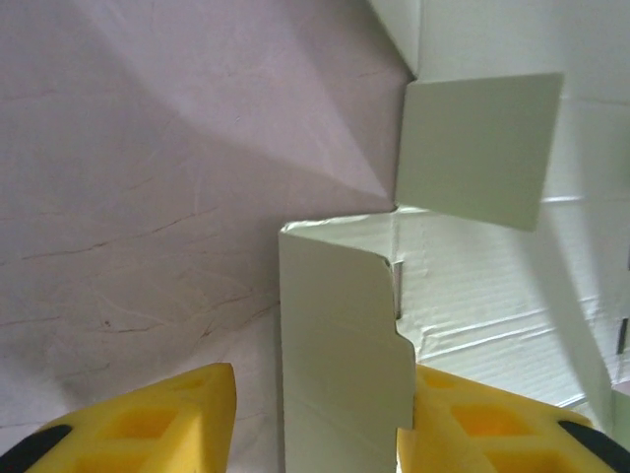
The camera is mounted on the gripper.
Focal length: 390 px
i need the depth for the paper box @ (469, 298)
Use inches. Use a full sentence.
Seen from the camera, the paper box lies at a depth of 5.8 inches.
The paper box sits on which side of the fingers, left or right? Use a full sentence.
Aligning the TCP with the paper box requires a shift to the right.
